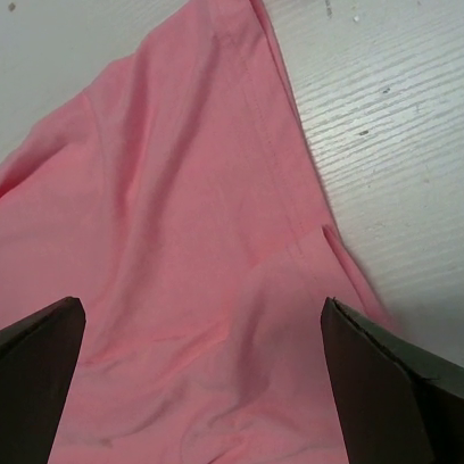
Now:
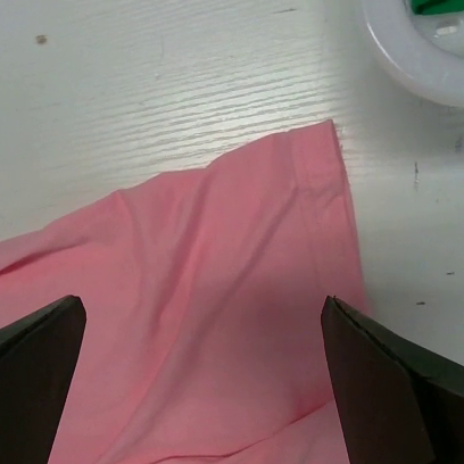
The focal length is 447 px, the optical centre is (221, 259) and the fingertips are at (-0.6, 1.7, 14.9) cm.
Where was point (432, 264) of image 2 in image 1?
[365, 84]
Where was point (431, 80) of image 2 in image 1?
out of view
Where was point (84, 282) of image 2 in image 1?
[66, 179]
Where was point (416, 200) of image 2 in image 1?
[334, 23]
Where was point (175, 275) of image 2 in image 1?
[133, 154]
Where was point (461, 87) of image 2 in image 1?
out of view
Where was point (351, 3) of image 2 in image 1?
out of view
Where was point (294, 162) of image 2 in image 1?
[210, 10]
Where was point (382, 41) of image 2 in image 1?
out of view
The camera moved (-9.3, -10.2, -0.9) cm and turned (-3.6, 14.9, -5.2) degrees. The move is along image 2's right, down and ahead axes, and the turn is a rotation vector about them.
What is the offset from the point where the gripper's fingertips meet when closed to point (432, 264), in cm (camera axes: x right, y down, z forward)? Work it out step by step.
In image 1: (365, 84)
Lens distortion: small
Without the rotation = (365, 84) rotated by (3.6, -14.9, 5.2) degrees = (262, 69)
Disparity in y = 69 - 264 = -195 px
Pixels from centre = 69 - 259 = -190 px
Depth = (focal length * move down - pixels from centre * move ahead) / disparity = (447 * (-10.2) - (-190) * (-0.9)) / (-195) = (-4559.4 - 171) / (-195) = -4730.4 / (-195) = 24.3 cm
Right of the camera = (x - centre x) * depth / focal length = (432 - 221) * 24.3 / 447 = 11.5 cm
Down from the camera = (y - centre y) * depth / focal length = (264 - 259) * 24.3 / 447 = 0.3 cm
From the fingertips = (right, down, depth) - fingertips = (11.5, 0.3, 24.3) - (-0.6, 1.7, 14.9) = (12.1, -1.4, 9.4) cm
Is that point where the fingertips would close? no
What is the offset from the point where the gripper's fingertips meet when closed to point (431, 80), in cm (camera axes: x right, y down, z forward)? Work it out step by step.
In image 1: out of view, so can't triangulate
Depth by eye ~ 13.2 cm
Right of the camera ~ 6.3 cm
Down from the camera ~ -5.4 cm
From the fingertips = (right, down, depth) - fingertips = (6.3, -5.4, 13.2) - (-0.6, 1.7, 14.9) = (6.9, -7.1, -1.7) cm
Is that point where the fingertips would close? no
